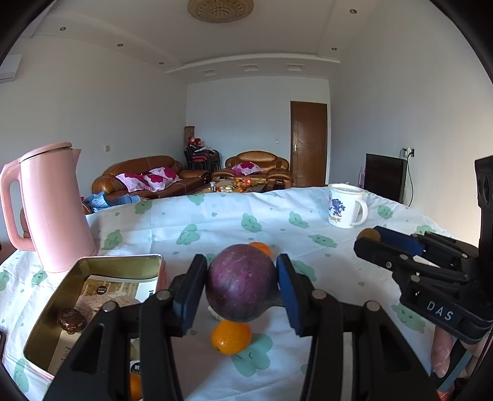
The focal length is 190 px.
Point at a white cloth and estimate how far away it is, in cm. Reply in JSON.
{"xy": [180, 227], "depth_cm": 40.0}
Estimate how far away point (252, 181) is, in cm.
232.7
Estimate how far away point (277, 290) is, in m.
0.104
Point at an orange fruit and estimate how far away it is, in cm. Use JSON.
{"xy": [230, 337], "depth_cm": 13.9}
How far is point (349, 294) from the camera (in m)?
0.211
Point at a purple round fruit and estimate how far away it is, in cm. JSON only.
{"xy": [242, 288], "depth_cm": 9.3}
